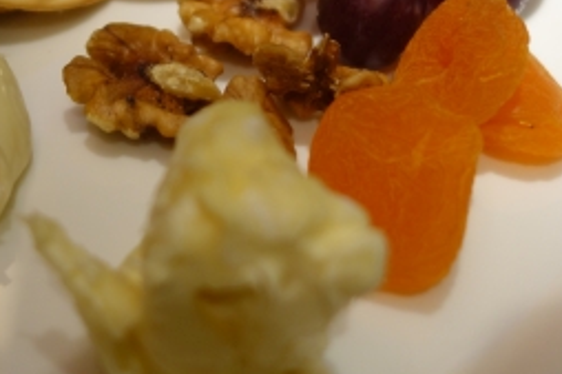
[request] closer one? the dried apricot at x=401, y=175 / the soft cheese at x=226, y=275
[reply] soft cheese
[request] What's the length of the vector from the soft cheese at x=226, y=275 to the dried apricot at x=401, y=175? Report lengths in mm. No need to be exact. Digits only.
[reply] 50
